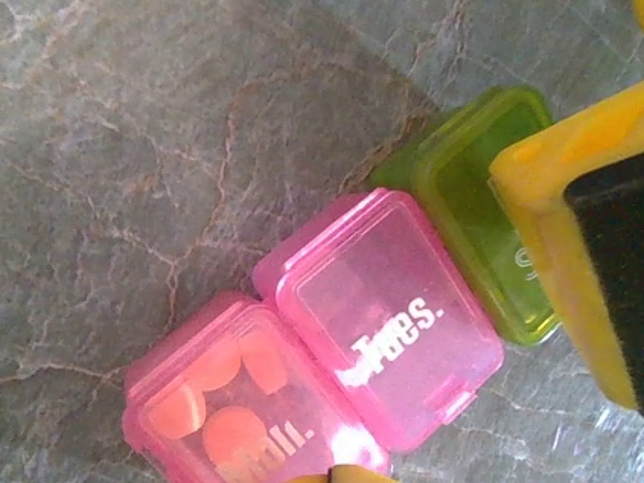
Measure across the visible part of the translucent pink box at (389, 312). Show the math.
True span ≈ 2.7 cm
Endpoints: (322, 366), (451, 264)
Span in pixels = √((451 - 322)² + (366 - 264)²) = 164 px
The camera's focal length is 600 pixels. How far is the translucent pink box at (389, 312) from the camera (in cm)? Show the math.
Depth = focal length × true span / span in pixels = 600 × 2.7 / 164 = 9.9 cm
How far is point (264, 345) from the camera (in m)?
0.093
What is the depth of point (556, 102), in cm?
13.1
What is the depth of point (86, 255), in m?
0.100
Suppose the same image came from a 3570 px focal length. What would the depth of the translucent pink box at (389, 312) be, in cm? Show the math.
Depth = focal length × true span / span in pixels = 3570 × 2.7 / 164 = 58.8 cm
